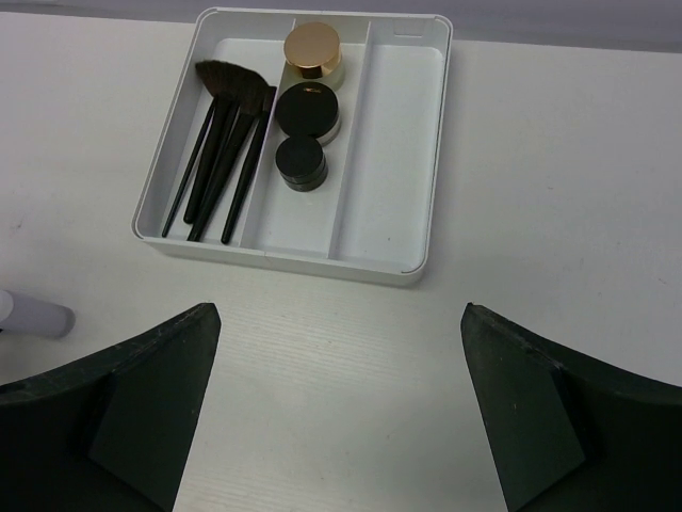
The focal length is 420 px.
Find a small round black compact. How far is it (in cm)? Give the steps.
Location: (299, 159)
Edge pixels: (291, 137), (312, 189)
Size in the image = sqrt((312 - 291)**2 + (189 - 137)**2) = 56 px
True size ~ 5.3 cm
Depth = focal length * true size / size in the image = 420 * 5.3 / 56 = 39.8 cm
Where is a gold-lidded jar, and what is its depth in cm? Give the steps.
Location: (313, 43)
Edge pixels: (314, 22), (314, 79)
Size in the image = 79 - 22 = 57 px
True size ~ 5.9 cm
Depth = focal length * true size / size in the image = 420 * 5.9 / 57 = 43.5 cm
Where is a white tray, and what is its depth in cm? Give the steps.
Location: (360, 228)
Edge pixels: (166, 122), (438, 152)
Size in the image = sqrt((438 - 166)**2 + (152 - 122)**2) = 274 px
True size ~ 27.2 cm
Depth = focal length * true size / size in the image = 420 * 27.2 / 274 = 41.7 cm
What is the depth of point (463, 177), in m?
0.40
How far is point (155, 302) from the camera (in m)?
0.40
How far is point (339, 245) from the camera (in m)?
0.39
